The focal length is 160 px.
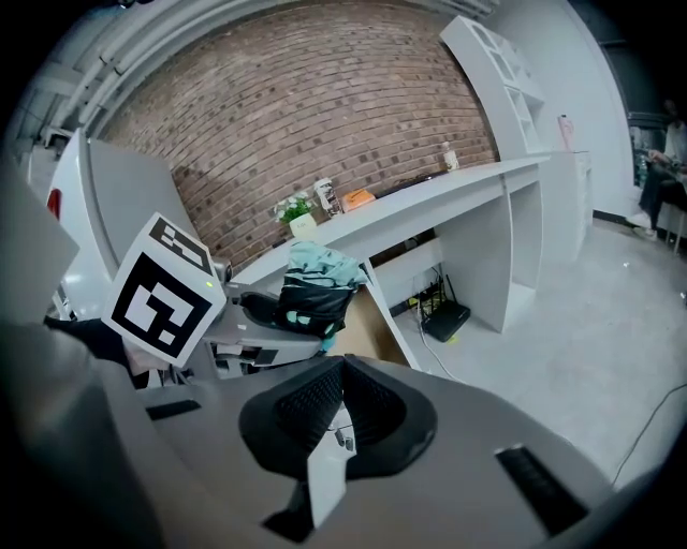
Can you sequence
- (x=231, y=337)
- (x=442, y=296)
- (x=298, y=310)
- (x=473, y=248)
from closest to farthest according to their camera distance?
(x=231, y=337) < (x=298, y=310) < (x=473, y=248) < (x=442, y=296)

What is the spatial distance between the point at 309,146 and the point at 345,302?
86.3 centimetres

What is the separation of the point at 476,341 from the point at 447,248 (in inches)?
19.36

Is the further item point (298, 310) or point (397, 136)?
point (397, 136)

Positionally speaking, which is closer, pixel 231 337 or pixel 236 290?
pixel 231 337

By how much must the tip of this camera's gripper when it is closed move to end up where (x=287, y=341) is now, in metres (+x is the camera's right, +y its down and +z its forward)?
(-0.045, 0.006, 0.030)

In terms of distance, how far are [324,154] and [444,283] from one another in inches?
38.72

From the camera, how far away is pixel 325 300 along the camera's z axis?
6.18 inches

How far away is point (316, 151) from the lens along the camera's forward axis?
0.69m

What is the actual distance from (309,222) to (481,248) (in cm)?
75.6

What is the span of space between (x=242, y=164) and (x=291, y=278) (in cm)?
87.5

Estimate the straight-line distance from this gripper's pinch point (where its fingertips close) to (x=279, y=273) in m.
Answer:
0.19

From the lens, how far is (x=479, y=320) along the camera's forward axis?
2.307 feet

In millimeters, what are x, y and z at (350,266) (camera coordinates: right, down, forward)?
(6, -9, 154)

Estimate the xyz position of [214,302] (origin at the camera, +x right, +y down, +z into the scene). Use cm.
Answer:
(-8.0, 1.7, 8.4)

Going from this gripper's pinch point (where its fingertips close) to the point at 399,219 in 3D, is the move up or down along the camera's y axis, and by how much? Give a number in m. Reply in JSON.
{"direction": "up", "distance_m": 0.171}

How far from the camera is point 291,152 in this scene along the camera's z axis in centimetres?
67.3

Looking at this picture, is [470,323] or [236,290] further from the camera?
[470,323]

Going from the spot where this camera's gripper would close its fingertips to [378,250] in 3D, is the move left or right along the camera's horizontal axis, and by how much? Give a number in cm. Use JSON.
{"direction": "right", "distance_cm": 7.8}

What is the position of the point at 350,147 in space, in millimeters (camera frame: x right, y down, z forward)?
(30, -662, 709)

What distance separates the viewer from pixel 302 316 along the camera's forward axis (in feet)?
0.51

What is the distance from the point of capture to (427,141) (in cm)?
74.4

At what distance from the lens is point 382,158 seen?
2.467 feet

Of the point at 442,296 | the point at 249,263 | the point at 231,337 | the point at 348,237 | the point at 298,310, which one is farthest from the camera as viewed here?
the point at 442,296

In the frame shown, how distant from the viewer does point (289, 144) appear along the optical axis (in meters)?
0.65

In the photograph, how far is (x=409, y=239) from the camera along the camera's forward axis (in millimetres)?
873

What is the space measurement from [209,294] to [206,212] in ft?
3.13
